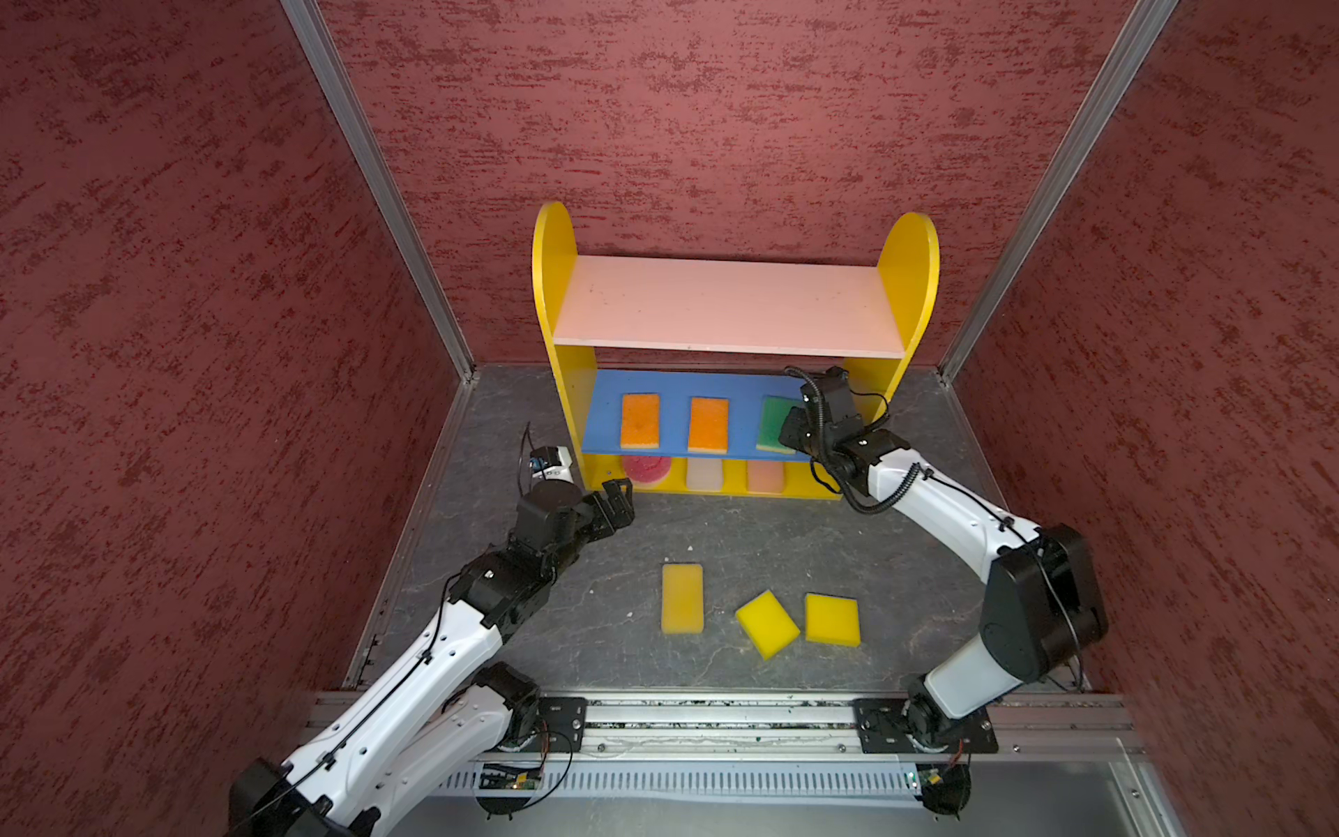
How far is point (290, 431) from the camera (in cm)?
71.6
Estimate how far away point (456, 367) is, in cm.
123.6
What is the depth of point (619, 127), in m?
0.842
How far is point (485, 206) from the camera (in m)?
0.955
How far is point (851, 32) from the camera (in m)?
0.739
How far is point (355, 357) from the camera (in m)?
0.858
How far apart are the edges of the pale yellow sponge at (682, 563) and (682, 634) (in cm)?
11.7
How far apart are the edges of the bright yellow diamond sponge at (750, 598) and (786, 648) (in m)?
0.093
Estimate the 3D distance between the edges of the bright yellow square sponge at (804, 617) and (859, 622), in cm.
9.1
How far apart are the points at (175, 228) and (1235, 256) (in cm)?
124.6
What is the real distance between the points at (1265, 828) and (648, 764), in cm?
73.7
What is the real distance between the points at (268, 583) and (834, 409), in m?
0.795
